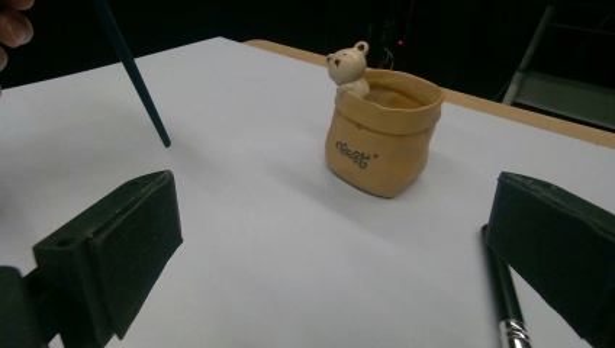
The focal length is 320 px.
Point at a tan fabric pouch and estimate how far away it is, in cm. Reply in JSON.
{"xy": [383, 125], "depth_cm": 21.2}
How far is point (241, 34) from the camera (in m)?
1.408
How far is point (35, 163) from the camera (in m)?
0.280
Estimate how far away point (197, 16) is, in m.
1.285
